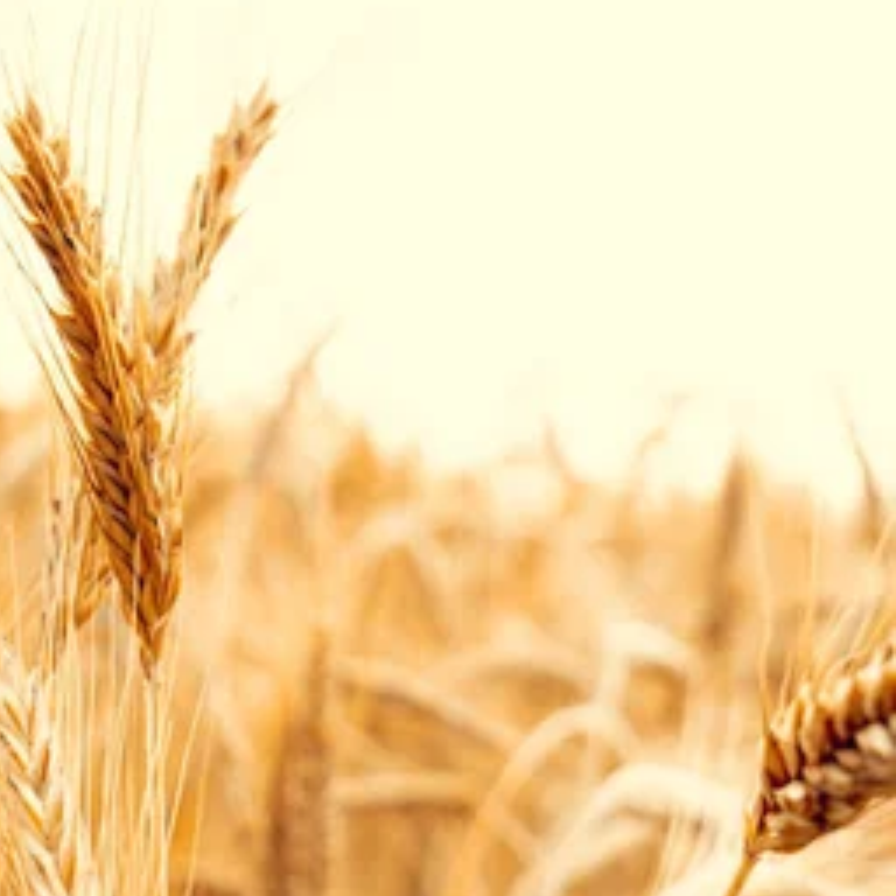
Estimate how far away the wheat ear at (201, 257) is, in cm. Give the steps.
Endpoints: (268, 90), (159, 386)
Real size ≈ 5.1 cm
Apparent size = √((268 − 159)² + (386 − 90)²) = 315 px
Focal length ≈ 3710 px
Depth = focal length × real size / apparent size = 3710 × 5.1 / 315 = 60.1 cm
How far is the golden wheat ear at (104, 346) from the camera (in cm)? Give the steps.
Endpoints: (25, 100), (162, 649)
Real size ≈ 8.6 cm
Apparent size = √((162 − 25)² + (649 − 100)²) = 566 px
Depth = focal length × real size / apparent size = 3710 × 8.6 / 566 = 56.4 cm
